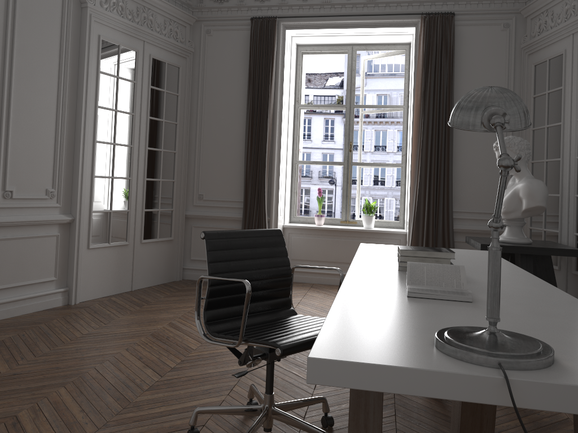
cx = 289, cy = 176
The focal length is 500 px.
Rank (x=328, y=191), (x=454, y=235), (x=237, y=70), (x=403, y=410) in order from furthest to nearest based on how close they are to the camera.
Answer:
(x=328, y=191) > (x=237, y=70) > (x=454, y=235) > (x=403, y=410)

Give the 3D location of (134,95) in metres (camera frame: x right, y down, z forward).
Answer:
(-1.60, -0.84, 5.16)

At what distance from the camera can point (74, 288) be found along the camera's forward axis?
14.9 feet

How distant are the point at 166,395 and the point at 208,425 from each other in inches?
16.4

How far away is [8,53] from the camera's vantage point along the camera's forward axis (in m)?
3.97

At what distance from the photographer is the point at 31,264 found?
166 inches

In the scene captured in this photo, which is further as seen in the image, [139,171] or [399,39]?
[399,39]

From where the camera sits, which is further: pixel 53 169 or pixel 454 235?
pixel 454 235

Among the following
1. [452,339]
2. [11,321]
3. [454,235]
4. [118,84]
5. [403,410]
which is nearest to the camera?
[452,339]

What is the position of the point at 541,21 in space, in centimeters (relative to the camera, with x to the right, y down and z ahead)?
(251, -154, 496)

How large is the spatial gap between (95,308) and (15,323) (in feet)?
2.27

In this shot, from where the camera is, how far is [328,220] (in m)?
6.35

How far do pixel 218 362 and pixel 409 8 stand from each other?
4304 mm

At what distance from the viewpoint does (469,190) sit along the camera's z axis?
17.8 ft

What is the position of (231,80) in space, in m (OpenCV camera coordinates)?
(-0.69, -1.15, 5.98)

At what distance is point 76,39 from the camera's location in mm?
4571

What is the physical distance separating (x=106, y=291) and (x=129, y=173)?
1.19m

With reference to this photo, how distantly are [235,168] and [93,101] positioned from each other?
1.83 metres

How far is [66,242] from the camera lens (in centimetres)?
453

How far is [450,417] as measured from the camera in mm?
2530

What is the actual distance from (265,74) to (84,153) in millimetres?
2235

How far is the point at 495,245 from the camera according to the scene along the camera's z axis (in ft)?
3.99

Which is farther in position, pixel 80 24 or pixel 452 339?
pixel 80 24
